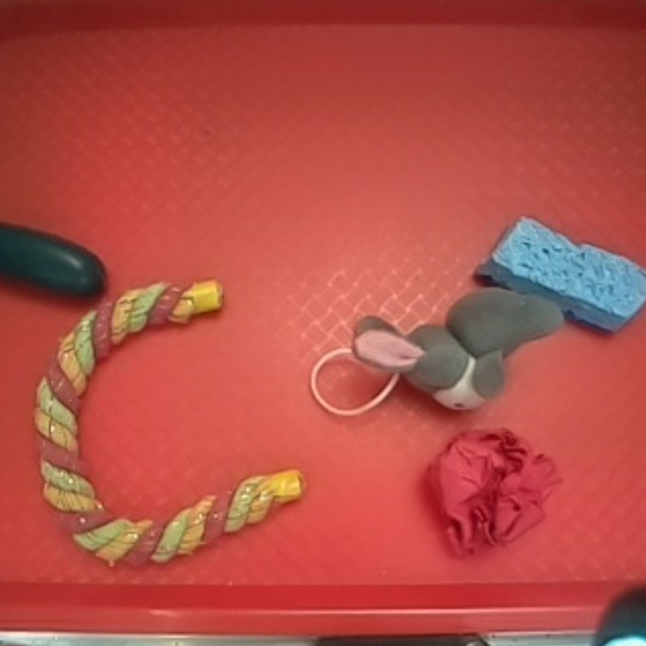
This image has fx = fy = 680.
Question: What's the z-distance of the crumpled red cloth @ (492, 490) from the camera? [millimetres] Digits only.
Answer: 257

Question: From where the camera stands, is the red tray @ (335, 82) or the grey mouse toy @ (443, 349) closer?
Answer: grey mouse toy

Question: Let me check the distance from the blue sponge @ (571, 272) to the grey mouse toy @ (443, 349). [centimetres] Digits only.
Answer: 7.1

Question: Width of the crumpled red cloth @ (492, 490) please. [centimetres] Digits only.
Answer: 4.7

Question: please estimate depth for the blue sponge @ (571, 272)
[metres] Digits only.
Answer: 0.279

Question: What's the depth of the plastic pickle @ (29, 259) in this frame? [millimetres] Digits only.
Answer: 285

